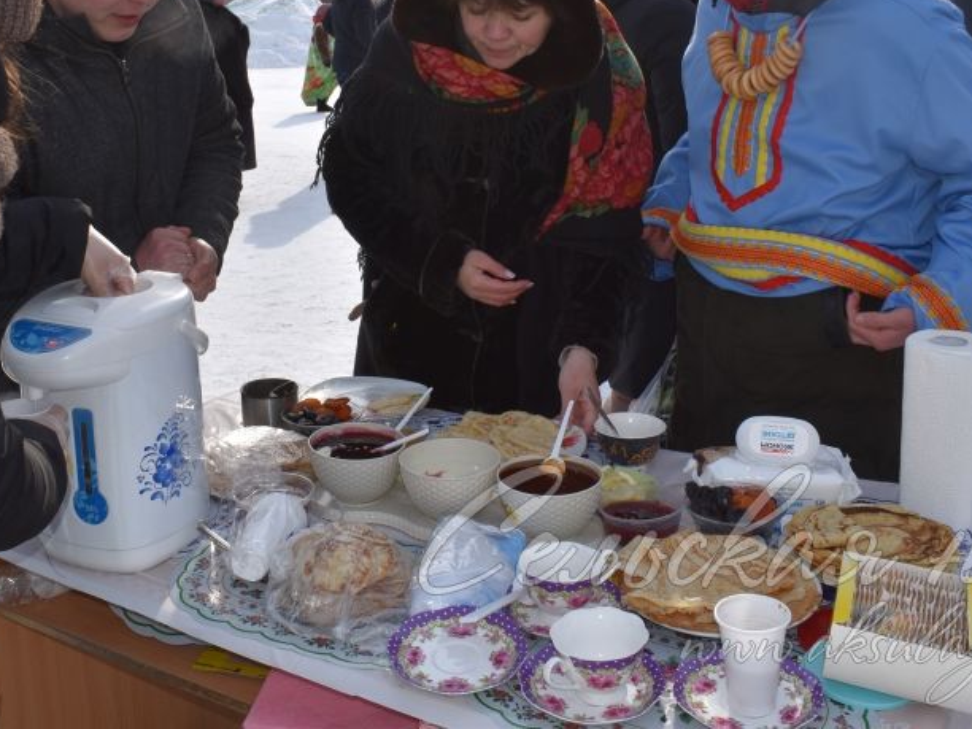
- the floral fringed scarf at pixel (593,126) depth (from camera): 7 ft.
